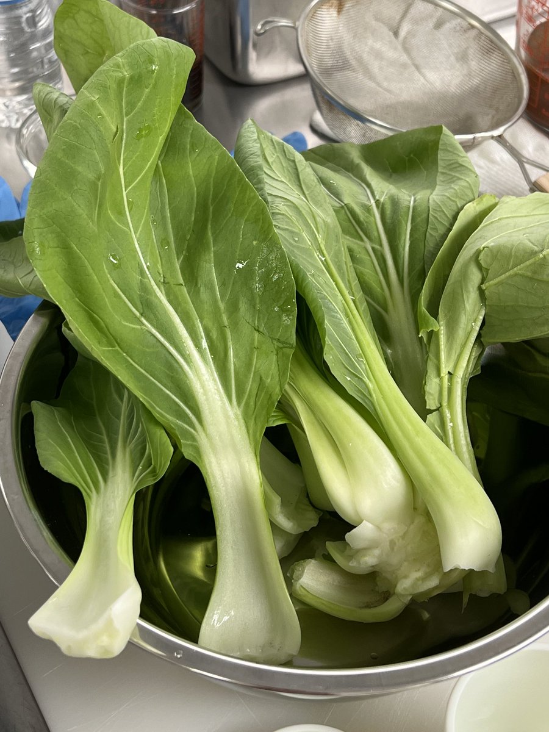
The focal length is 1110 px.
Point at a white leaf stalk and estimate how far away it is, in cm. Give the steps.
Location: (97, 585)
Edge pixels: (77, 655), (118, 485)
Apparent size = sqrt((118 - 77)**2 + (655 - 485)**2) = 175 px
Actual size ~ 6.5 cm
Distance from the camera = focal length * actual size / apparent size = 1110 * 6.5 / 175 = 41.2 cm
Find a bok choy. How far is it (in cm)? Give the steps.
Location: (178, 307)
Edge pixels: (107, 61), (279, 658)
Apparent size = sqrt((279 - 107)**2 + (658 - 61)**2) = 621 px
Actual size ~ 26.2 cm
Distance from the camera = focal length * actual size / apparent size = 1110 * 26.2 / 621 = 46.8 cm
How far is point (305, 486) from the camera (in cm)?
51.7
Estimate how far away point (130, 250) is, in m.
0.466
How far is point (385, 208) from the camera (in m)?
0.563
